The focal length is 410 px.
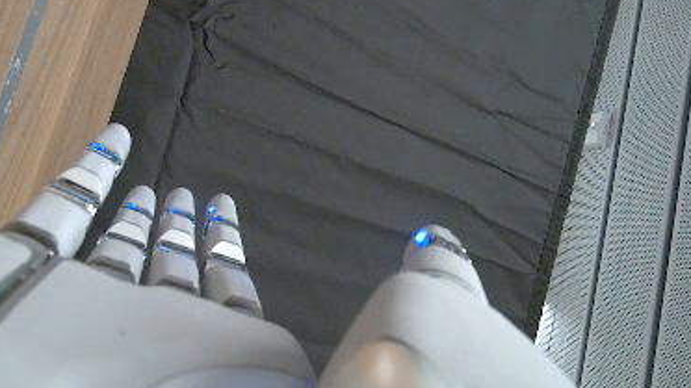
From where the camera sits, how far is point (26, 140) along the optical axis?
0.817 ft

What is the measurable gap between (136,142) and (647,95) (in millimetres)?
1756

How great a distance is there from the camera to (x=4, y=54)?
0.192 meters

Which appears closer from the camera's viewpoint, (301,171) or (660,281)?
(301,171)

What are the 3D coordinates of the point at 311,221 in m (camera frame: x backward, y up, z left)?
(-0.685, -0.042, 0.061)

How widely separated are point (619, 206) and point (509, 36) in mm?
1046

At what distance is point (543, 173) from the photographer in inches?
36.03

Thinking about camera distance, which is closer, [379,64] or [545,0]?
[379,64]

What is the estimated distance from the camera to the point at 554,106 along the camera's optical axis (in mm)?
926

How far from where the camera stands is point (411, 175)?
782mm

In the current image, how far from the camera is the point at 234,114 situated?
24.35 inches

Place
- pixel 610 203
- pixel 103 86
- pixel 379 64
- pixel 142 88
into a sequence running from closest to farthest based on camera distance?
pixel 103 86, pixel 142 88, pixel 379 64, pixel 610 203

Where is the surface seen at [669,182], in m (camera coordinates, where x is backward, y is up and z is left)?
(-1.551, 0.036, -0.978)

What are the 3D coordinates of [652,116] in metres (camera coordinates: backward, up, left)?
(-1.657, 0.247, -1.001)

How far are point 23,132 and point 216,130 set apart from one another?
366 millimetres

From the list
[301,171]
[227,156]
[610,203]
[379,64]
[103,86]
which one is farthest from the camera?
[610,203]

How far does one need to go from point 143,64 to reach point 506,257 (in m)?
0.731

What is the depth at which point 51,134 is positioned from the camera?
11.40 inches

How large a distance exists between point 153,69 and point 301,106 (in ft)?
0.796

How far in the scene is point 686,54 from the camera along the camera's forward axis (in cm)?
161.3

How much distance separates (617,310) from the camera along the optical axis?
1.573m

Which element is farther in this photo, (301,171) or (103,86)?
(301,171)

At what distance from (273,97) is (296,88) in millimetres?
43
